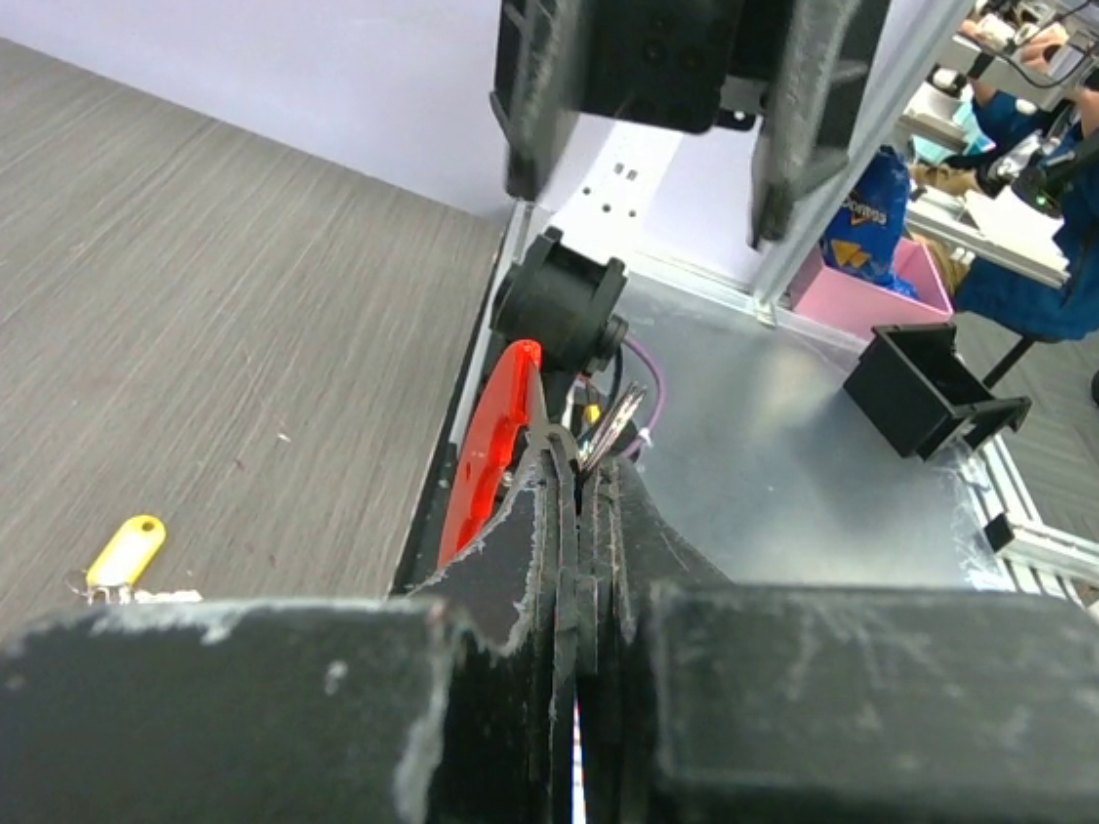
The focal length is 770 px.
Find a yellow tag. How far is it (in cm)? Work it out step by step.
Position in the image: (135, 543)
Endpoints: (104, 586), (155, 517)
Size in the image = sqrt((155 - 104)**2 + (586 - 517)**2) = 86 px
True size ~ 4.3 cm
Distance = focal length * true size / size in the image = 770 * 4.3 / 86 = 38.5 cm
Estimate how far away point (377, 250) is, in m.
0.68
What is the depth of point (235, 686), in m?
0.03
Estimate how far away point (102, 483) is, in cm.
43.3
